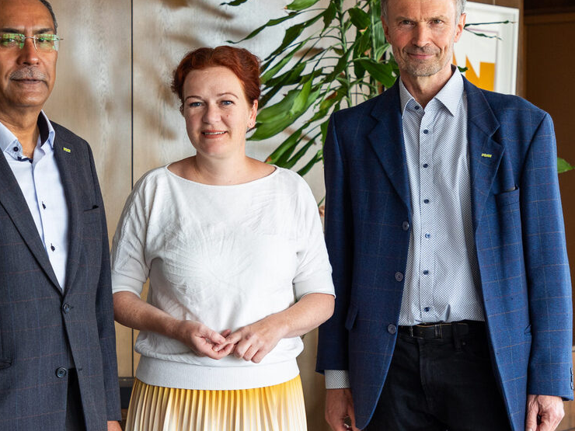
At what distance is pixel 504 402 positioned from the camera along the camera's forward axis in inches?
85.5

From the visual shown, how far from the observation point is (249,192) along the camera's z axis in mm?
2263

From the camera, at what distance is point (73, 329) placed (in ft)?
6.33

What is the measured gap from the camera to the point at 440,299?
2.24 m

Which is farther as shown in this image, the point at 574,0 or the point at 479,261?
the point at 574,0

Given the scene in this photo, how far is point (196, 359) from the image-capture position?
2179 mm

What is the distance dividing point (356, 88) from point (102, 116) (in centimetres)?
158

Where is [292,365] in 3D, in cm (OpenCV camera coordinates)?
(1, 37, 233)

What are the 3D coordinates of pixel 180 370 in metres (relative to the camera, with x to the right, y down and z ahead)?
(-0.25, 0.36, 2.19)

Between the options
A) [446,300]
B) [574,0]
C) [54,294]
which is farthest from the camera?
[574,0]

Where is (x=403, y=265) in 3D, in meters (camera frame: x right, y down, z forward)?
(0.27, 0.12, 2.26)

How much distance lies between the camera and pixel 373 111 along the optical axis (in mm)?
2411

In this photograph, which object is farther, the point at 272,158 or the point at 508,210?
the point at 272,158

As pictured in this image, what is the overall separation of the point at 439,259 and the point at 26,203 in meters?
0.96

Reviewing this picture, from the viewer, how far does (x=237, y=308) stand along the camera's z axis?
2184 millimetres

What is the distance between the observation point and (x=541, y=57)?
7.12m

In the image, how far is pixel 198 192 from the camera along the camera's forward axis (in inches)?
88.6

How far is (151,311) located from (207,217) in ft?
0.84

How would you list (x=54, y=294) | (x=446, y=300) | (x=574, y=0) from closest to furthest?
1. (x=54, y=294)
2. (x=446, y=300)
3. (x=574, y=0)

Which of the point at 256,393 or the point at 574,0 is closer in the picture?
the point at 256,393

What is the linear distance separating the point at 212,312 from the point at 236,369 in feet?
0.46

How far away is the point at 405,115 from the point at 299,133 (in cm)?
165

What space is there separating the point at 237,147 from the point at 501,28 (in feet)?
12.4
